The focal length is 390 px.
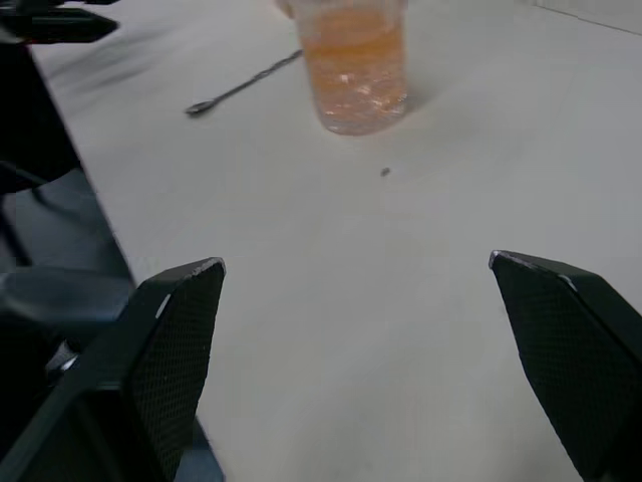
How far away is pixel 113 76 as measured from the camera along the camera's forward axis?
41.9cm

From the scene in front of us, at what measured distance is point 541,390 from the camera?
81mm

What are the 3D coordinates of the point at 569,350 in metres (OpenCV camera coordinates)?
(0.045, 0.021, 0.071)

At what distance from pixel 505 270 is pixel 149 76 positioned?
0.419 m

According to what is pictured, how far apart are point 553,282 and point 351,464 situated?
0.367 feet

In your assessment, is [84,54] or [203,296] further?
[84,54]

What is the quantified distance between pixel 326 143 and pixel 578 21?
0.777 ft

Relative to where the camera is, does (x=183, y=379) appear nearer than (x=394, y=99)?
Yes

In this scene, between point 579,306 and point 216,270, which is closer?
point 579,306

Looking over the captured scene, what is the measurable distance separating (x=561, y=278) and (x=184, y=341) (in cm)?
7.2

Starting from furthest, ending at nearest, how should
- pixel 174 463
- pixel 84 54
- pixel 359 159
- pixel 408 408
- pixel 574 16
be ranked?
pixel 84 54
pixel 574 16
pixel 359 159
pixel 408 408
pixel 174 463

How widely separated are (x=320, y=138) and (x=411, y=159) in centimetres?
7.3

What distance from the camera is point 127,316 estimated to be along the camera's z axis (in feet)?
0.217

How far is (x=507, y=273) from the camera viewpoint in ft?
0.314

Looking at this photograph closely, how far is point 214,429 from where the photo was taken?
181mm

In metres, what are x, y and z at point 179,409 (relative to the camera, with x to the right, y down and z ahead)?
(-0.026, 0.031, 0.070)

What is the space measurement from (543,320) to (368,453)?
3.84 inches

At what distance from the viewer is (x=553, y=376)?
76 millimetres

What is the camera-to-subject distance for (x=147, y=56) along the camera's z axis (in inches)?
17.09

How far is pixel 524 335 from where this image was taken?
8.8 cm

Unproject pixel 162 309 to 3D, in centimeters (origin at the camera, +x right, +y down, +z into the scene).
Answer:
(-2.7, 1.2, 6.7)

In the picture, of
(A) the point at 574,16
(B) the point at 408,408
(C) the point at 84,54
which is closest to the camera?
(B) the point at 408,408

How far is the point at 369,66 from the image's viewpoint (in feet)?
0.819
